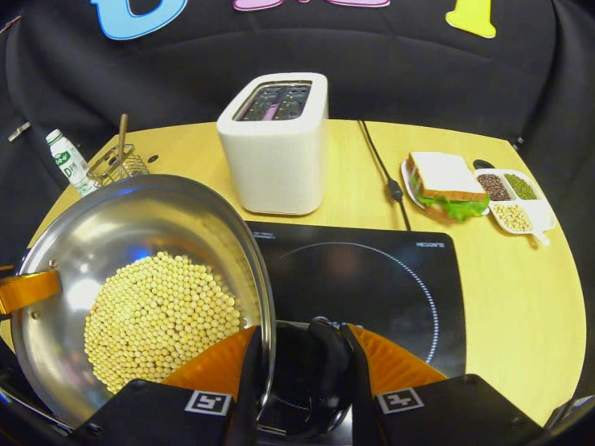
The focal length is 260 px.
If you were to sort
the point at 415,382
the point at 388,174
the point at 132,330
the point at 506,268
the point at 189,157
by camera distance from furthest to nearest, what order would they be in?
the point at 189,157, the point at 388,174, the point at 506,268, the point at 132,330, the point at 415,382

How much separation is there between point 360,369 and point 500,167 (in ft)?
1.831

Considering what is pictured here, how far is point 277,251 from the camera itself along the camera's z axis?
0.950 feet

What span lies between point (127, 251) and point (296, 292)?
7.03 inches

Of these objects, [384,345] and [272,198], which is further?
[272,198]

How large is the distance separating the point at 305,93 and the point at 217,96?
453 mm

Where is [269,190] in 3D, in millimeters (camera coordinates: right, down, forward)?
(-37, -48, 341)

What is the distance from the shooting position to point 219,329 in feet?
0.576

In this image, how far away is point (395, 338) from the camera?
8.29 inches

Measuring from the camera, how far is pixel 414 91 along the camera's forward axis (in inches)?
22.84

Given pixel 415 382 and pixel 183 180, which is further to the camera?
pixel 183 180

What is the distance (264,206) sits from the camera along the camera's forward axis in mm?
372

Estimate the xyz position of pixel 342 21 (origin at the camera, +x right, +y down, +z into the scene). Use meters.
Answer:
(0.108, -0.545, 0.435)

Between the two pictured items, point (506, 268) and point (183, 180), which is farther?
point (506, 268)

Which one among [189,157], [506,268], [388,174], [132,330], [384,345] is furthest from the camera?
[189,157]

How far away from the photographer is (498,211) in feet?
1.067

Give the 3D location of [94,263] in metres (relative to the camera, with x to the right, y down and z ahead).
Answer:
(-0.213, 0.051, 0.209)

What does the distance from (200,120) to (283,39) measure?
381 mm

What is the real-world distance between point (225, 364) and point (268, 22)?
718mm

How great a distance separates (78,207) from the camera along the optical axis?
19.0 cm

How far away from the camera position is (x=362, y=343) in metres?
0.108

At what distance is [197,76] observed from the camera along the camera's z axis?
58.8 centimetres

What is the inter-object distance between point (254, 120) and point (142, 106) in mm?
629
